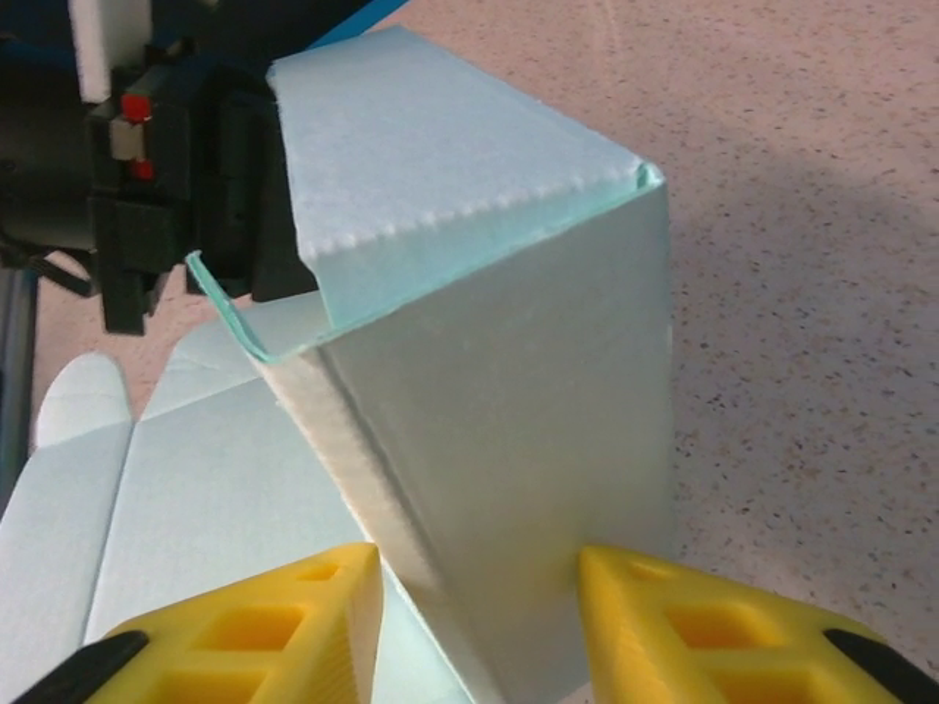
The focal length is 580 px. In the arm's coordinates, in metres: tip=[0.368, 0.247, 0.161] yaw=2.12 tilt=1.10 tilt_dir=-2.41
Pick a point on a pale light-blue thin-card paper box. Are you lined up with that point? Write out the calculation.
Pale light-blue thin-card paper box: at (480, 402)
Going straight down, the gripper lands at: (480, 571)
Gap right in the image ≈ 0.011 m
Gap up in the image ≈ 0.013 m
Image right, in the arm's axes = (cos(yaw), sin(yaw)) = (cos(2.12), sin(2.12)) = (-0.522, 0.853)
Image up, in the arm's axes = (-sin(yaw), cos(yaw)) = (-0.853, -0.522)
Move = gap right · image right + gap up · image up = 0.011 · (-0.522, 0.853) + 0.013 · (-0.853, -0.522) = (-0.017, 0.003) m
Target = tip + move = (0.368, 0.247) + (-0.017, 0.003) = (0.351, 0.250) m
Length of the move = √((-0.017)² + 0.003²) = 0.017 m
Lined up (within 0.02 m)? 0.017 < 0.02, so yes
